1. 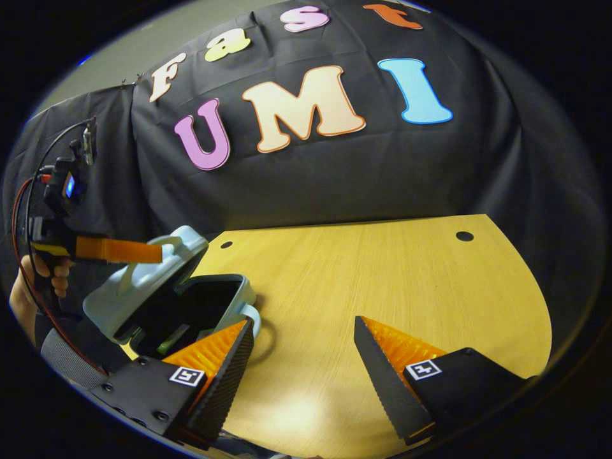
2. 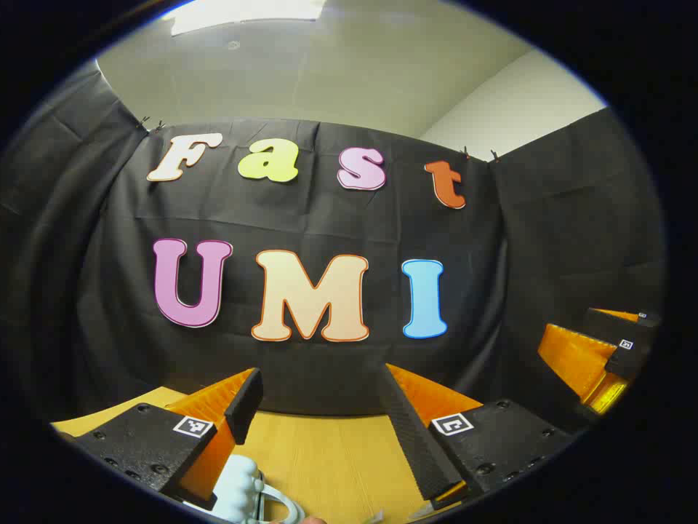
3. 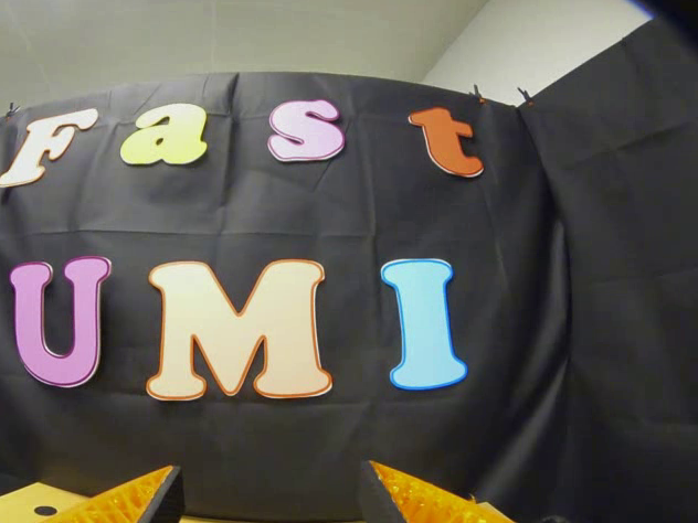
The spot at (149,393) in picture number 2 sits 43.2 cm from the camera.
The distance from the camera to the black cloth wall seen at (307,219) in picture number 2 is 70.0 cm.
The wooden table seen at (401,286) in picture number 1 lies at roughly 41.0 cm from the camera.
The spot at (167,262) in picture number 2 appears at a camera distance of 56.6 cm.
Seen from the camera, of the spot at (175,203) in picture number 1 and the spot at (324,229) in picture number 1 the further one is the spot at (175,203) in picture number 1.
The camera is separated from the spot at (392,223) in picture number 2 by 76.1 cm.
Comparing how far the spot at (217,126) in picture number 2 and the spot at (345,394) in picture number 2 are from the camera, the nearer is the spot at (345,394) in picture number 2.
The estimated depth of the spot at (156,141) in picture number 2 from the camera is 64.2 cm.
